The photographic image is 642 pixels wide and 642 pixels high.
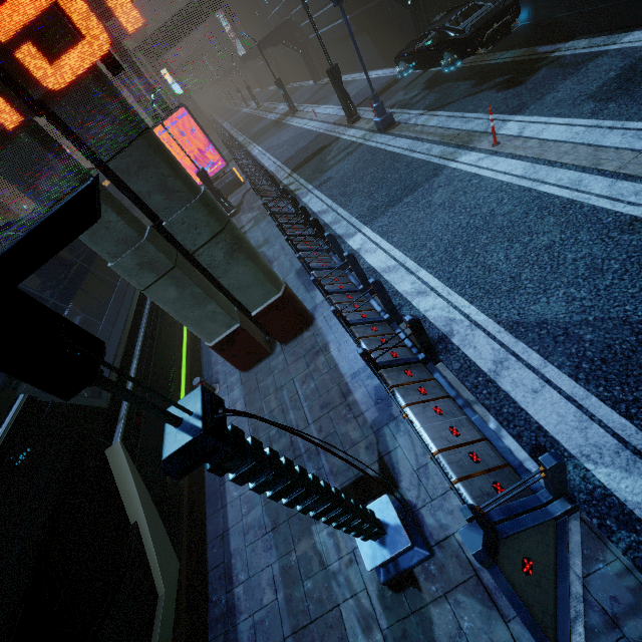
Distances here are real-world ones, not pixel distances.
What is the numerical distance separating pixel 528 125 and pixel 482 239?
4.24 metres

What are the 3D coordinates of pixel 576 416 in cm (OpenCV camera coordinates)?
(313, 117, 393)

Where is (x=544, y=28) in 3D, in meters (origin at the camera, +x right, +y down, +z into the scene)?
(7.30, -9.56, 10.49)

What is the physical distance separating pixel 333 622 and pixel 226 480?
9.78 feet

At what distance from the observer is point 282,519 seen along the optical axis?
16.5 feet

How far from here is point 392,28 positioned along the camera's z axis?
665 inches

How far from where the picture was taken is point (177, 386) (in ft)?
32.4

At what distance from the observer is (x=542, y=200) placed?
6.42 meters

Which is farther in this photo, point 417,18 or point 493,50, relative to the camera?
point 417,18

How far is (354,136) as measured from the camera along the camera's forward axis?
14609 millimetres

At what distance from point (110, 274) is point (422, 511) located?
1107 cm

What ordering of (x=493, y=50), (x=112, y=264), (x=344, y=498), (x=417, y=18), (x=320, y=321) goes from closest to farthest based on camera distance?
(x=344, y=498)
(x=112, y=264)
(x=320, y=321)
(x=493, y=50)
(x=417, y=18)

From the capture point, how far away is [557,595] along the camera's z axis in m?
3.01

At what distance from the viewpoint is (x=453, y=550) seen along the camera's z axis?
373 cm

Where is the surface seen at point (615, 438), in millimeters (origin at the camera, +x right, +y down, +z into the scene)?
(3319, 1329, 3619)

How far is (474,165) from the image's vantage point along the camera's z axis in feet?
27.5

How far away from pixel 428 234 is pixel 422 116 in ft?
24.0

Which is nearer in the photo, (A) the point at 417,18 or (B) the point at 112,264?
(B) the point at 112,264

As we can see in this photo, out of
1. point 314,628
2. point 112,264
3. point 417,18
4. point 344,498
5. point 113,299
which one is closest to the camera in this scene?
point 344,498

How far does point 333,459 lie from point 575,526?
308cm

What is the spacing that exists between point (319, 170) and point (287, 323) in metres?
9.70

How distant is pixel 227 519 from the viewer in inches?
218

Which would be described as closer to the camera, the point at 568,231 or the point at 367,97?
the point at 568,231
